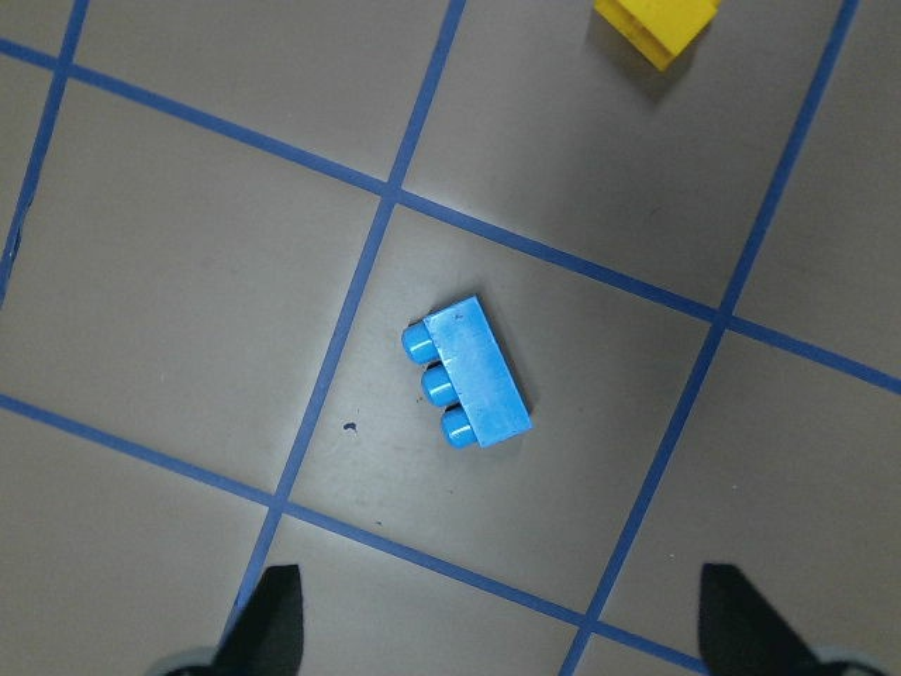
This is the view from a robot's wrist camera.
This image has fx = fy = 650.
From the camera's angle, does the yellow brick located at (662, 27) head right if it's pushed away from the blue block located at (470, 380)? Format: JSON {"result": "yes"}
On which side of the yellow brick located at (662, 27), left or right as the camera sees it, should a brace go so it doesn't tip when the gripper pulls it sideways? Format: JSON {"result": "left"}
